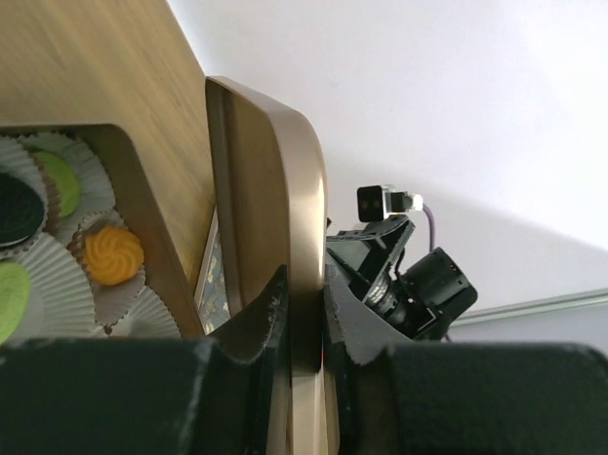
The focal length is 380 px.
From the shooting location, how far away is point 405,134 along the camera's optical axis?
66.3 centimetres

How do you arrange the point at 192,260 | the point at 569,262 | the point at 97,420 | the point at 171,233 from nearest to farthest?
the point at 97,420
the point at 171,233
the point at 192,260
the point at 569,262

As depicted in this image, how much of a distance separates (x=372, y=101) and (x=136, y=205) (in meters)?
0.457

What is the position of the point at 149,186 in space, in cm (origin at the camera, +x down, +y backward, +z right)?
(-2.9, -26.9, -10.8)

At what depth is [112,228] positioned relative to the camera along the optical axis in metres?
0.270

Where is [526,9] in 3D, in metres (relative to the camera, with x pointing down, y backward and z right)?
(-0.305, -0.521, 0.310)

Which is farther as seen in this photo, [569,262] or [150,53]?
[569,262]

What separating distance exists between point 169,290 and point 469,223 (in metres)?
0.696

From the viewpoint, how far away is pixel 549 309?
961 mm

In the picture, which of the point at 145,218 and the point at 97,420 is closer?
the point at 97,420

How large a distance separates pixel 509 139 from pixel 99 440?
2.497ft

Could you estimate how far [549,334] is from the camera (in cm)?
91.7

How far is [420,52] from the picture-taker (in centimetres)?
56.6

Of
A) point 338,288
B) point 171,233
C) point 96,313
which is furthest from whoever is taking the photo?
point 171,233

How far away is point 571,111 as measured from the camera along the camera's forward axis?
2.045 feet

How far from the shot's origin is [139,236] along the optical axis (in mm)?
284

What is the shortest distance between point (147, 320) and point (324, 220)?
236mm

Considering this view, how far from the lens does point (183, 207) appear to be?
422mm

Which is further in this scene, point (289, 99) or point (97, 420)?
point (289, 99)

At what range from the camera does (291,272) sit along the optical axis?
11.0 centimetres

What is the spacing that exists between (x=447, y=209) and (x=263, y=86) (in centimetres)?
44.8

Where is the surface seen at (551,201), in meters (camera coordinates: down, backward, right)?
(-0.054, -0.763, 0.506)

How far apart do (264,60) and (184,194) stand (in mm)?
271
